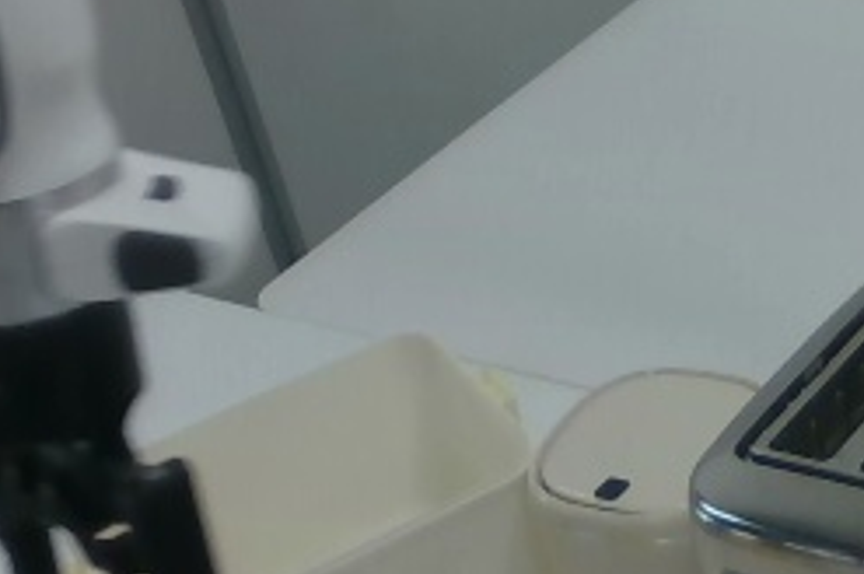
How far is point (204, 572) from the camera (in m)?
0.83
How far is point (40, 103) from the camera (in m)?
0.75
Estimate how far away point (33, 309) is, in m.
0.78
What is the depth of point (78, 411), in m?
0.81
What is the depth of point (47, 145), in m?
0.76
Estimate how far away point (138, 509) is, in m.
0.80
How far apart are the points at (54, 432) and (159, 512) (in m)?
0.05
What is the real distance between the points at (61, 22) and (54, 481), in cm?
18.6
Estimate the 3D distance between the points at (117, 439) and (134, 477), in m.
0.03
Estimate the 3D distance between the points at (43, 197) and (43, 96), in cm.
3.6
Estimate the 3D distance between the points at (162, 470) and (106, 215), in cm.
10.3
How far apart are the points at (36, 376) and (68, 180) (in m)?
0.08
